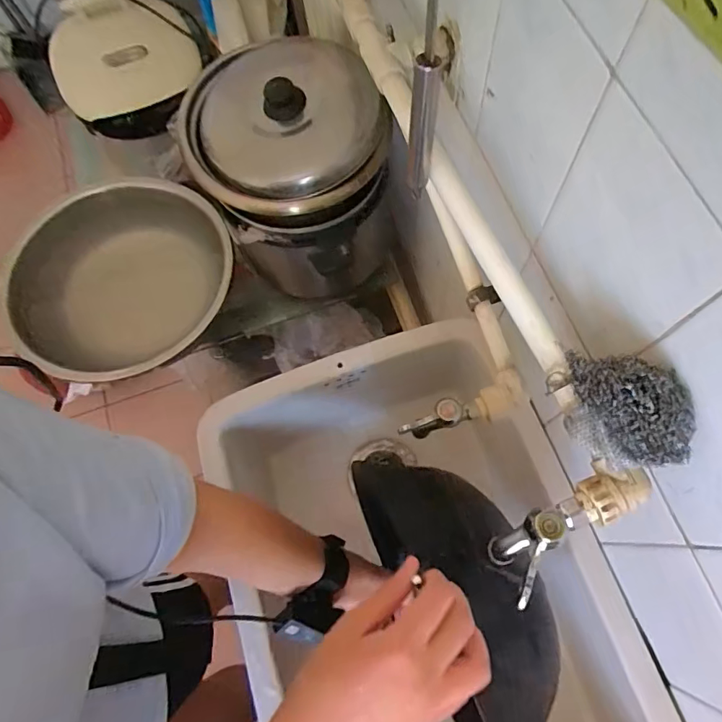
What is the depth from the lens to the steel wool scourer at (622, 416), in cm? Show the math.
Edge pixels: (565, 415), (695, 414)
True span parallel to the image plane ~ 9.5 cm
Span in the image = sqrt((695 - 565)**2 + (415 - 414)**2) = 130 px
Focal length ~ 480 px
Distance = focal length * true span / span in the image = 480 * 9.5 / 130 = 35.1 cm
